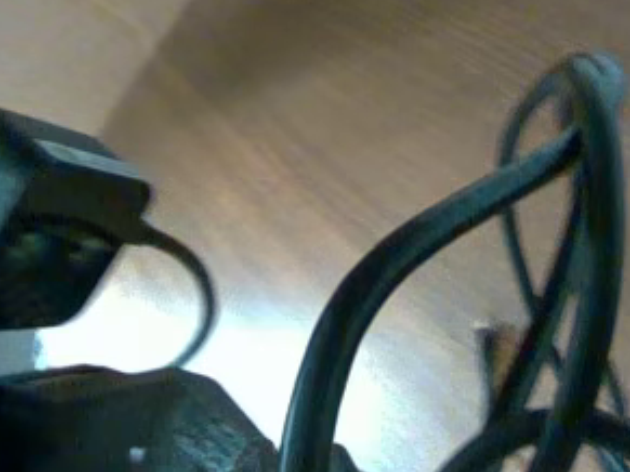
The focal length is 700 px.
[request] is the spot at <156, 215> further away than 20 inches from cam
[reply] Yes
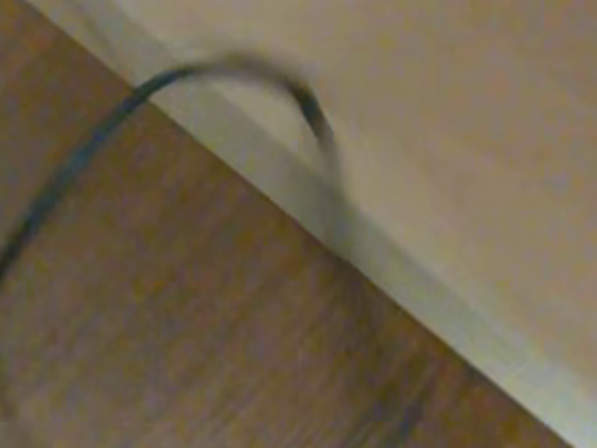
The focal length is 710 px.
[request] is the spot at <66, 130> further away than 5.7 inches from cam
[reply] Yes
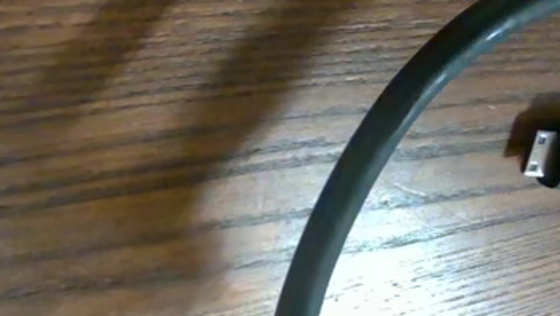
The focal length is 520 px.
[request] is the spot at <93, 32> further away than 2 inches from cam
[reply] Yes
